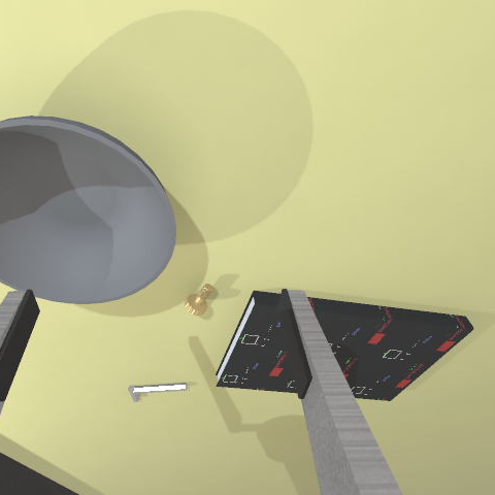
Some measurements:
1. how far do I still have to push forward to be even with the book at x=356, y=339
(in millimeters) Answer in JSON.
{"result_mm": 114}
2. How far away along the pointing direction is the hex key at x=155, y=389 from the gripper fingertips in millimeters? Answer in JSON.
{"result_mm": 126}
3. How far should the end effector advance along its axis to be level with the bowl at x=56, y=209 in millimeters? Answer in JSON.
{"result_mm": 119}
4. Quick one: fingertip distance to the spot at x=342, y=171 in millimeters? Answer in JSON.
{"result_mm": 166}
5. How far forward until the jaws are level with the spot at x=36, y=416 in millimeters? Answer in JSON.
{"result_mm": 135}
6. Tool tip moves 50 mm along its heading. Still short of the bolt at x=198, y=301 afterwards? Answer in JSON.
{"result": true}
7. my fingertips and the spot at x=223, y=380: how far apart in millimeters? Answer in JSON.
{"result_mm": 283}
